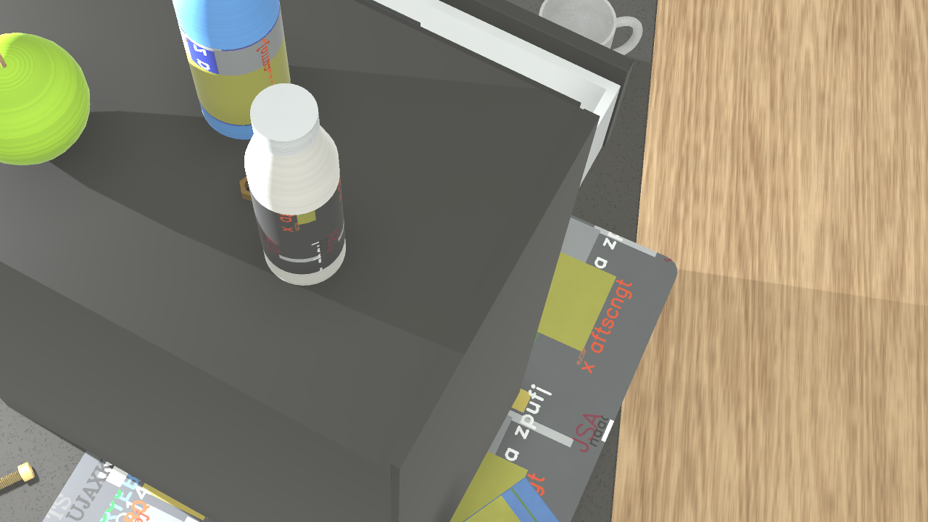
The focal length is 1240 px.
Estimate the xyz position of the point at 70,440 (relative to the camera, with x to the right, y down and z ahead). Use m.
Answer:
(-0.361, 0.165, 1.137)

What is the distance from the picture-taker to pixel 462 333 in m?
0.661

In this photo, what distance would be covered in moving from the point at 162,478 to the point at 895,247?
135.4 centimetres

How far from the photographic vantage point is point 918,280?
1.968 m

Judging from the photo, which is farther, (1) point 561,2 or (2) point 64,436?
(1) point 561,2

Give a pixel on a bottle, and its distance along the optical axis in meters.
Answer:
[295, 186], 0.572 meters

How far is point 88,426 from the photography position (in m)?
1.011

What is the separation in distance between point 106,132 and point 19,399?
0.462 m

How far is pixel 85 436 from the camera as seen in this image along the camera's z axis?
3.497 feet

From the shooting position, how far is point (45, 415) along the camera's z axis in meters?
1.083

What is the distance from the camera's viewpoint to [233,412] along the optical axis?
69.4 centimetres

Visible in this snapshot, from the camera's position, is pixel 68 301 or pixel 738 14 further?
pixel 738 14

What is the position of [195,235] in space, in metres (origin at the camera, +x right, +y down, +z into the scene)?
(-0.147, -0.014, 0.677)

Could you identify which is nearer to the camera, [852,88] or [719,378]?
[719,378]

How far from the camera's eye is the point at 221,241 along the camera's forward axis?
2.219 ft

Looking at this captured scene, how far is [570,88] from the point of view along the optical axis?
0.939 metres

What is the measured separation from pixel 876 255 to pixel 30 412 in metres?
1.372

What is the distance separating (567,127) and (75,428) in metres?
0.565
